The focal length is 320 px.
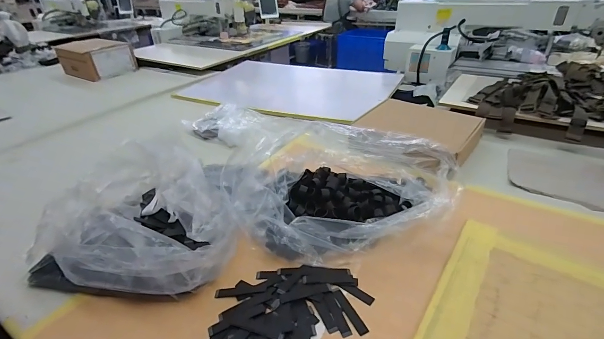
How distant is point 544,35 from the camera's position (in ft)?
4.47

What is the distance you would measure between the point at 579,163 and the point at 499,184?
264mm

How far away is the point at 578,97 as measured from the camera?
100.4 centimetres

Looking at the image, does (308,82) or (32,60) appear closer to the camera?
(32,60)

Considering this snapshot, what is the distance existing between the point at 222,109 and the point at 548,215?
102.3cm

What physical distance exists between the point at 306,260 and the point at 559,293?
428 millimetres

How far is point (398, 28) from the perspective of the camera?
1.67m

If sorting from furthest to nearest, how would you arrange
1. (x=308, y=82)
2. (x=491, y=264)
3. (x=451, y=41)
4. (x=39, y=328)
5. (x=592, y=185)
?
(x=308, y=82) → (x=451, y=41) → (x=592, y=185) → (x=491, y=264) → (x=39, y=328)

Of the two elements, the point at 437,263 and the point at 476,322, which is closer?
the point at 476,322

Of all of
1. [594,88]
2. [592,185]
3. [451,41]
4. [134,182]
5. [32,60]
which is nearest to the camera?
[134,182]

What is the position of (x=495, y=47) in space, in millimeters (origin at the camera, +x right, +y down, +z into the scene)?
(914, -577, 1486)

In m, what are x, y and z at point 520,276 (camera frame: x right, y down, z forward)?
(0.387, 0.191, 0.564)

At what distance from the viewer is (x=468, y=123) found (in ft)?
3.09

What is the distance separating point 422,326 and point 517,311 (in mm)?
161

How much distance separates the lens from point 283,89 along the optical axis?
2.63m

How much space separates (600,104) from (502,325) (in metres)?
0.86

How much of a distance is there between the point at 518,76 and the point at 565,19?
0.34 m

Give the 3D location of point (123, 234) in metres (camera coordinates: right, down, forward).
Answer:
(-0.329, 0.119, 0.584)

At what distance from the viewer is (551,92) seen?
97.2cm

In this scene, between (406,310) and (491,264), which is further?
(491,264)

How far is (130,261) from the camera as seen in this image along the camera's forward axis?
0.52 meters

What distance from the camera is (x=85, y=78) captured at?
1.68m

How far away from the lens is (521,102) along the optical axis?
1.03 meters
